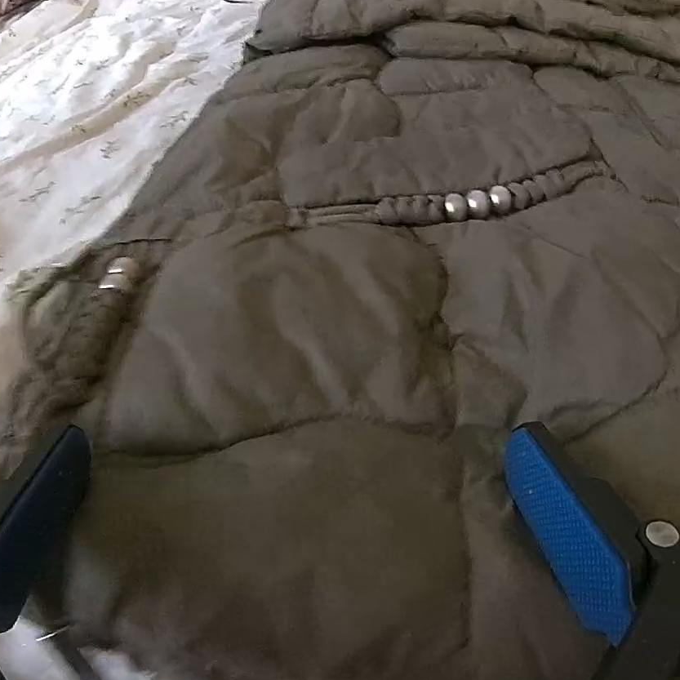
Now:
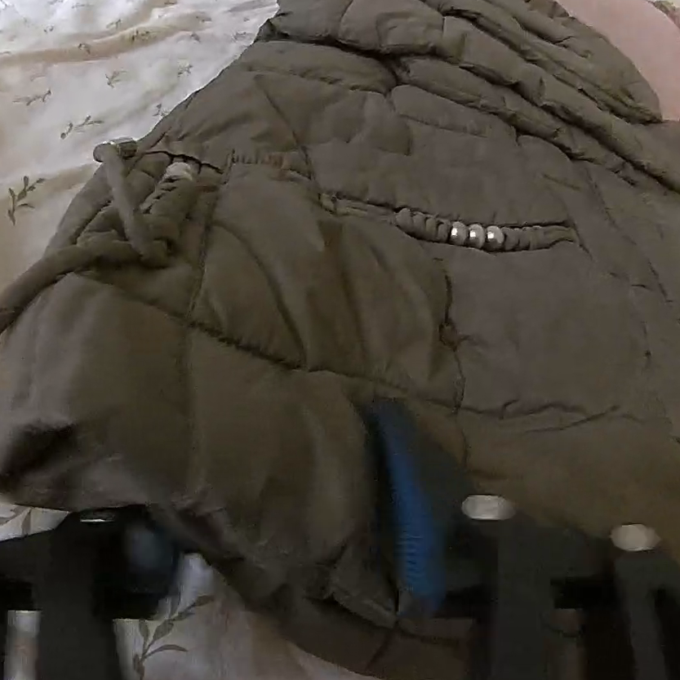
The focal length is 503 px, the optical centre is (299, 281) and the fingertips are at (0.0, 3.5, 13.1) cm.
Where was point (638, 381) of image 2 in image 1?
out of view
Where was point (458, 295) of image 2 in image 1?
[454, 283]
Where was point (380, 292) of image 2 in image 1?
[328, 313]
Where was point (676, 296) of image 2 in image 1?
out of view
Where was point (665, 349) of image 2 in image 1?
out of view
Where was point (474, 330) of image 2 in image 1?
[467, 324]
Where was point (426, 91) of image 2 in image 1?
[417, 59]
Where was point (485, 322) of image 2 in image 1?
[481, 311]
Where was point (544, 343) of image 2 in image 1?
[557, 319]
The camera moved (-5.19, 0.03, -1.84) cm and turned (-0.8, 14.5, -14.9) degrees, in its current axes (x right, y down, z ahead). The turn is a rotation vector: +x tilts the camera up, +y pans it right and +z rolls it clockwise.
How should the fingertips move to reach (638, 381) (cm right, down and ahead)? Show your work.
In image 1: out of view, so can't triangulate
Estimated depth ≈ 15.9 cm
Right of the camera ≈ 13.1 cm
Down from the camera ≈ 3.9 cm
From the fingertips = (right, down, depth) - fingertips = (13.1, 3.9, 15.9) - (0.0, 3.5, 13.1) = (13.1, 0.4, 2.8) cm
If I closed now, would that point be between the fingertips? no
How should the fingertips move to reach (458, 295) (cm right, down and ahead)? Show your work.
In image 1: (454, 283)
Lens distortion: small
Corrected for the turn = (454, 283) rotated by (0.8, -14.5, 14.9) degrees = (319, 298)
Shift in x = 319 - 458 = -139 px
Pixels from centre = 319 - 299 = 20 px
Depth = (focal length * move right - pixels from centre * move ahead) / shift = (503 * (-5.19) - 20 * (-1.84)) / (-139) = (-2610.57 - (-36.8)) / (-139) = -2573.77 / (-139) = 18.5 cm
Right of the camera ≈ 6.1 cm
Down from the camera ≈ 0.5 cm
From the fingertips = (right, down, depth) - fingertips = (6.1, 0.5, 18.5) - (0.0, 3.5, 13.1) = (6.1, -3.0, 5.4) cm
If I closed now, would that point be between the fingertips? no
